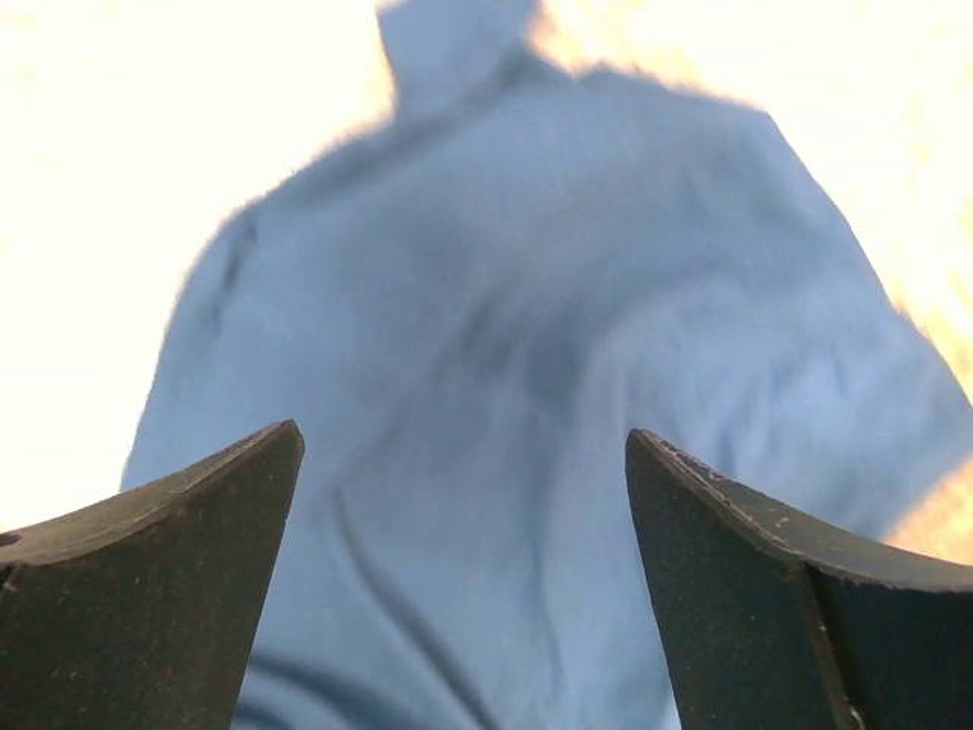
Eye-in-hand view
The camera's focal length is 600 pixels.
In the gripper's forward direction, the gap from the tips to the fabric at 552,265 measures 13 centimeters.
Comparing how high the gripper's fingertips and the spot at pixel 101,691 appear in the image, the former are higher.
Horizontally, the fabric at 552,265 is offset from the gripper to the right.
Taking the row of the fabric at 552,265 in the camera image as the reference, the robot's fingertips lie below it.
